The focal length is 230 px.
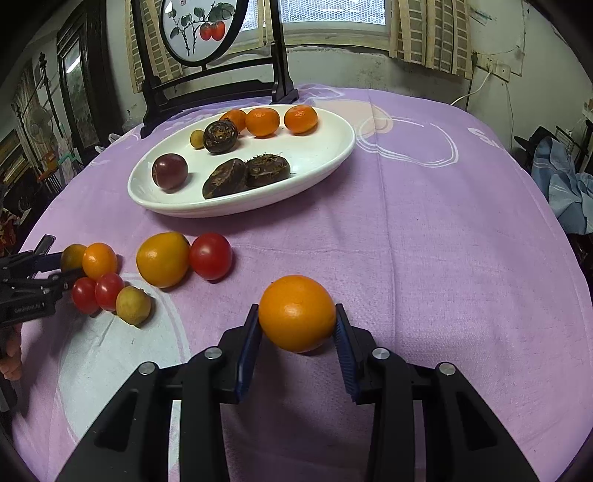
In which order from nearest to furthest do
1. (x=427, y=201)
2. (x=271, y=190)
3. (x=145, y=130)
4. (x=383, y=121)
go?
(x=271, y=190)
(x=427, y=201)
(x=383, y=121)
(x=145, y=130)

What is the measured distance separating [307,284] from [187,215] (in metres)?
0.110

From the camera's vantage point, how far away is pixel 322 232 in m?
0.166

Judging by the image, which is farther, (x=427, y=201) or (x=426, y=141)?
(x=426, y=141)

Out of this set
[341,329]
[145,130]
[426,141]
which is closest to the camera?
[341,329]

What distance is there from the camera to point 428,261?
5.54 inches

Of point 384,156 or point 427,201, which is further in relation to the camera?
point 384,156

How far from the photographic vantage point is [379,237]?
15.9 cm

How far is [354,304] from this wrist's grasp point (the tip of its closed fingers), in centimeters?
3.3

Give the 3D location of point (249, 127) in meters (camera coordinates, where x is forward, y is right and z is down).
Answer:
(0.260, -0.062, -0.163)

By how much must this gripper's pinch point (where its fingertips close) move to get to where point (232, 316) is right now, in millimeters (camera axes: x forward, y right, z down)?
(1, -40, 2)

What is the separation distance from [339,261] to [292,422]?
4.03 inches

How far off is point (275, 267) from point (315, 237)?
0.120 ft

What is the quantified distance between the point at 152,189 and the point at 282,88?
1.007 ft

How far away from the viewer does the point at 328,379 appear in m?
0.104

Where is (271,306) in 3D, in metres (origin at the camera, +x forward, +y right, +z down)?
(0.100, -0.012, 0.024)

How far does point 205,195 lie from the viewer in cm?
16.2

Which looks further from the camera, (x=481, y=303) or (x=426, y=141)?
(x=426, y=141)

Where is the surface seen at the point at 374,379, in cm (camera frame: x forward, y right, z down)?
(6.6, 2.6, 4.3)

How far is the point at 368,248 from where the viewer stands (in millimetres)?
154

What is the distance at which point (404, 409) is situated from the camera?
0.157 ft

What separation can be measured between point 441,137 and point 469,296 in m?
0.252

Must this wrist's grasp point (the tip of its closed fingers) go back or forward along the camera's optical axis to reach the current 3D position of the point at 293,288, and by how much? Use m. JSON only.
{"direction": "back", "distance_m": 0.027}

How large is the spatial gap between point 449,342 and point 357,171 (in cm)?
17.3

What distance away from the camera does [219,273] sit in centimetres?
13.9

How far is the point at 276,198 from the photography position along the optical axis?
159 mm

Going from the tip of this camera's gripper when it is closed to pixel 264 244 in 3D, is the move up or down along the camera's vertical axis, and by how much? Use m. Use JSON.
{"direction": "up", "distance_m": 0.042}
